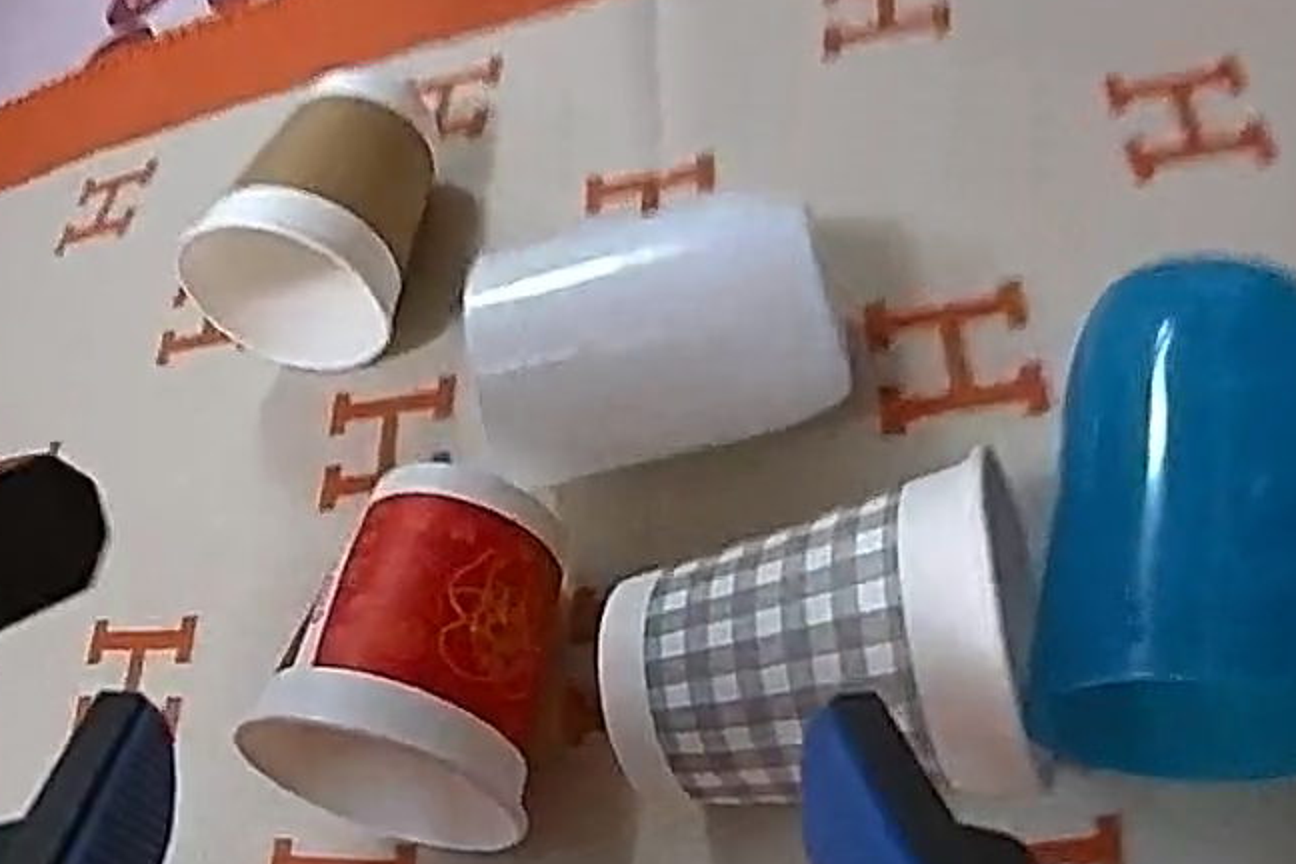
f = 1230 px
In 'from the camera, the brown paper cup at [287, 267] is on the ___ of the blue translucent cup at [1199, 645]', which option is incorrect, right or left?
right
In a mirror-image copy of this picture, where would the blue translucent cup at [1199, 645] be relative to the brown paper cup at [287, 267]: right or left?
left
